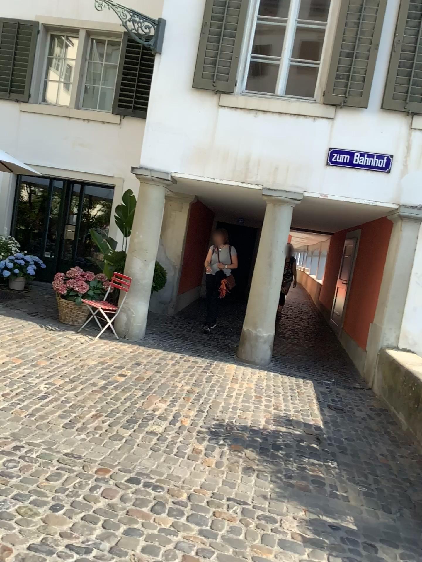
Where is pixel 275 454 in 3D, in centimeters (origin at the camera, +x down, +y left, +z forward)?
(131, -47, 351)

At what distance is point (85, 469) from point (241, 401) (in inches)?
80.9

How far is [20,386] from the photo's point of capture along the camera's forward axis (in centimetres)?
390

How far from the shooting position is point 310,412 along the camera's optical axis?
4.56m

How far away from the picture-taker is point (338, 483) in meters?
3.25

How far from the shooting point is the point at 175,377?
493cm

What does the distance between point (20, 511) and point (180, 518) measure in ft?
2.63

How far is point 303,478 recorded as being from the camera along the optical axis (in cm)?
321

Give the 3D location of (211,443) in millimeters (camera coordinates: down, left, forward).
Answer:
(1227, 7, 3496)

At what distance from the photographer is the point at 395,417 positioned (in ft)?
15.8

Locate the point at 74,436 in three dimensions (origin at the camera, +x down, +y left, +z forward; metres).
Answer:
(1.07, 0.93, 3.16)

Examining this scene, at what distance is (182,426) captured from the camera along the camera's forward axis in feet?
12.2

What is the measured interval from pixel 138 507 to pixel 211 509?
1.34ft

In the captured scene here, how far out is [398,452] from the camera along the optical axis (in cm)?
401

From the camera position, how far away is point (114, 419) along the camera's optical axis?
11.7ft
